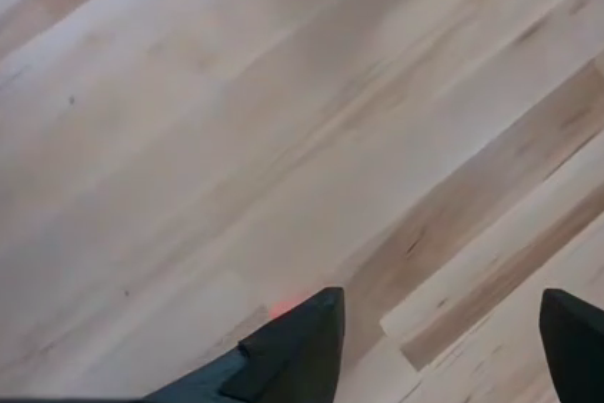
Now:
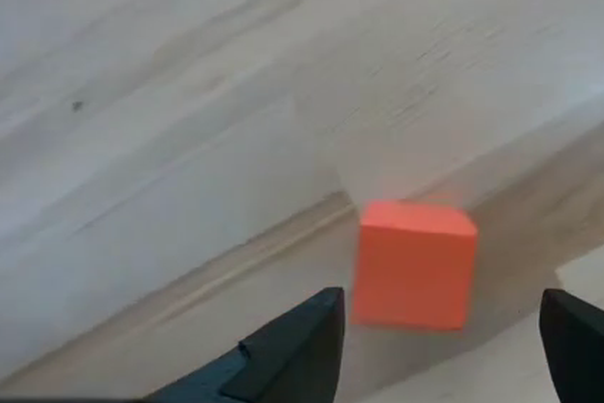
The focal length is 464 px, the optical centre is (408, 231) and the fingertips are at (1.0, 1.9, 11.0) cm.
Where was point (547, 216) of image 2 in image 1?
[366, 297]
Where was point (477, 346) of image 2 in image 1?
[350, 368]
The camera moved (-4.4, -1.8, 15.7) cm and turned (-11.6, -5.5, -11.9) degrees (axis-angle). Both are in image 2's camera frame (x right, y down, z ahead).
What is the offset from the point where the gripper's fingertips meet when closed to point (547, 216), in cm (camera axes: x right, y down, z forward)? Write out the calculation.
Match in image 1: (366, 297)
Lens distortion: small
Without the rotation = (366, 297) rotated by (11.6, 5.5, 11.9) degrees = (408, 198)
Disparity in x = 408 − 547 = -139 px
Pixels from centre = 408 − 408 = 0 px
Depth = (focal length × move right − pixels from centre × move ahead) ÷ disparity = (464 × (-4.4) − 0 × 15.7) ÷ (-139) = (-2041.6 − 0) ÷ (-139) = -2041.6 ÷ (-139) = 14.7 cm
Right of the camera = (x − centre x) × depth ÷ focal length = (547 − 408) × 14.7 ÷ 464 = 4.4 cm
Down from the camera = (y − centre y) × depth ÷ focal length = (216 − 231) × 14.7 ÷ 464 = -0.5 cm
From the fingertips = (right, down, depth) − fingertips = (4.4, -0.5, 14.7) − (1.0, 1.9, 11.0) = (3.4, -2.4, 3.7) cm
Between the fingers? no
